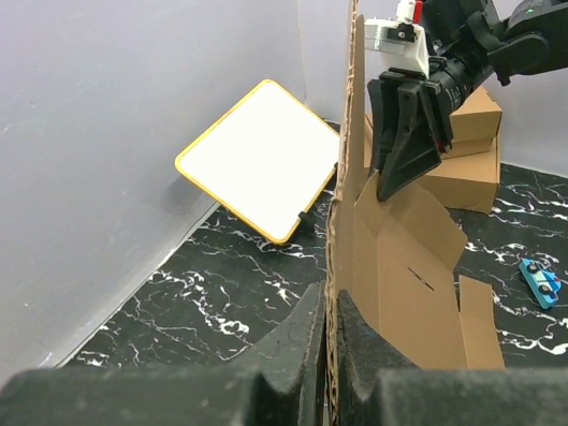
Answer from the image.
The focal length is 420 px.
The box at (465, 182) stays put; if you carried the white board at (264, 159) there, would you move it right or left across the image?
right
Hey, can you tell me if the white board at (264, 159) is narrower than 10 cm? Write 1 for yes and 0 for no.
0
